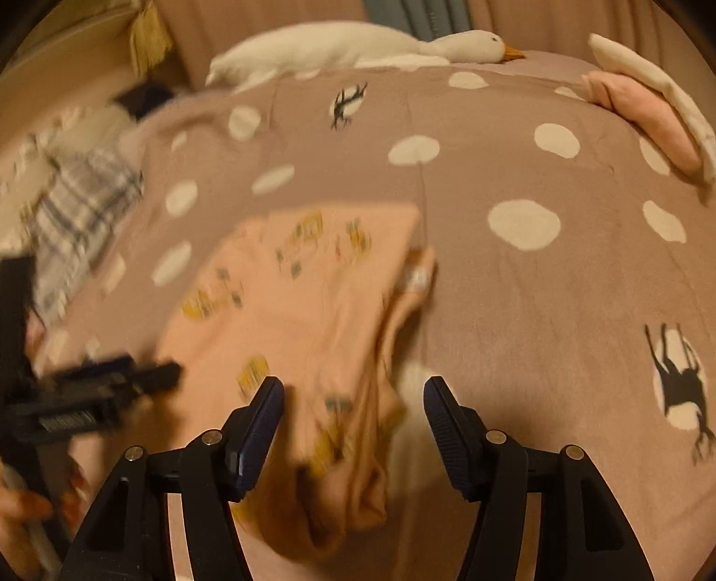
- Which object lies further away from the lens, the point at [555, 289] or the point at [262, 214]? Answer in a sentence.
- The point at [262, 214], it's more distant.
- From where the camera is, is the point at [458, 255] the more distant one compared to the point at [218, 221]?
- No.
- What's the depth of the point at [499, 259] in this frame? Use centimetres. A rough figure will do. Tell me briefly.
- 20 cm or so.
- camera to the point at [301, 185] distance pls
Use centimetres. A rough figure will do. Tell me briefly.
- Close to 36 cm.
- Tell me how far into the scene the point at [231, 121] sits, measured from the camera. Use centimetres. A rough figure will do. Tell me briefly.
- About 45 cm.
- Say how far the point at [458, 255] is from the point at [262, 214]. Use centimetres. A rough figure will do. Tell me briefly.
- Around 25 cm, point to point.
